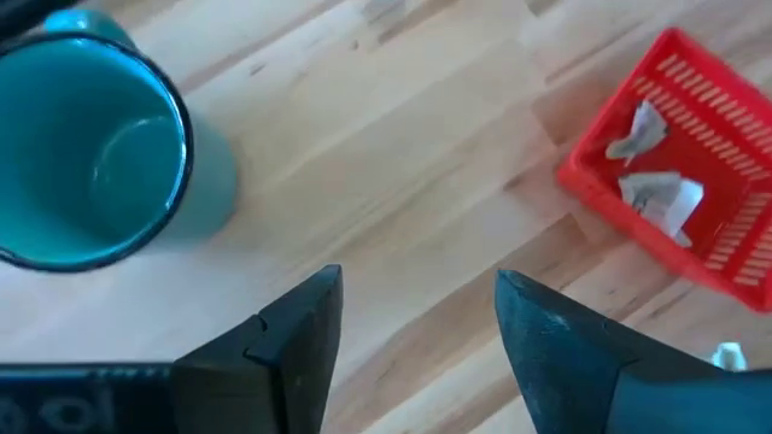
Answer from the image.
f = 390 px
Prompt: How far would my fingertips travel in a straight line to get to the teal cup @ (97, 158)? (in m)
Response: 0.254 m

